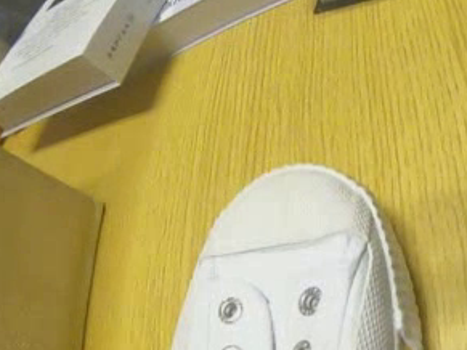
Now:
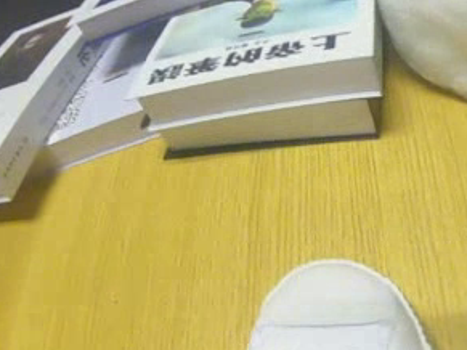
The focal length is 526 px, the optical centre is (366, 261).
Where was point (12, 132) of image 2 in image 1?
[113, 9]
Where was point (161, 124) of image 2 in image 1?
out of view
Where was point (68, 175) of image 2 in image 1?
[188, 56]
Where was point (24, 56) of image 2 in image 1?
out of view
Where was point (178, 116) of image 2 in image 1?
out of view
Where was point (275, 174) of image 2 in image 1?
out of view
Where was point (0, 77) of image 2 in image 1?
out of view
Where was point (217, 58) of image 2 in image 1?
out of view
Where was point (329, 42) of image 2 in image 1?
out of view
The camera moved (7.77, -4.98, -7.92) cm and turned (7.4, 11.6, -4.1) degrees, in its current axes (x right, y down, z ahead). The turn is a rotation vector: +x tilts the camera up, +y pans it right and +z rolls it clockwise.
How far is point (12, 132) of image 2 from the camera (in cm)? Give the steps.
Match in image 1: (113, 9)
Lens distortion: too large to triangulate
Estimated depth ≈ 35.0 cm
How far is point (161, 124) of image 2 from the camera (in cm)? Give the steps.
Match in image 1: out of view, so can't triangulate
Estimated depth ≈ 34.2 cm
